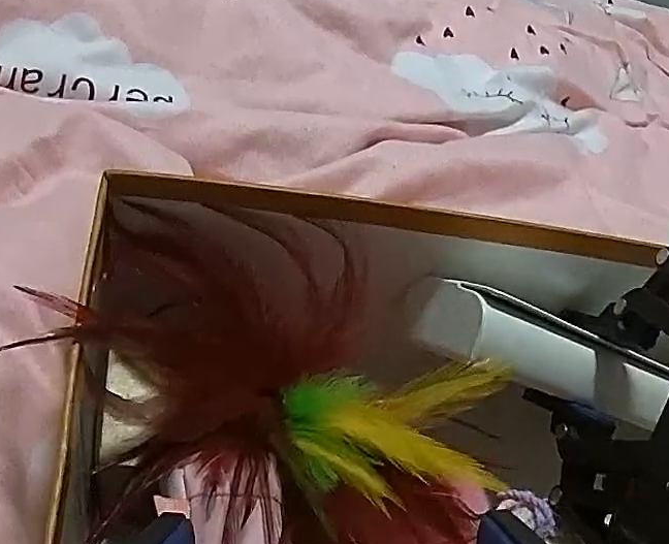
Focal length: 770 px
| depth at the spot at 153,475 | 9.2 inches. |
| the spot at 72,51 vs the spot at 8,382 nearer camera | The spot at 8,382. |
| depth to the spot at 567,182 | 22.4 inches. |
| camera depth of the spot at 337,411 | 10.2 inches. |
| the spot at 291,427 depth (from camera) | 10.1 inches. |
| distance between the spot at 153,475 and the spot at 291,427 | 2.0 inches. |
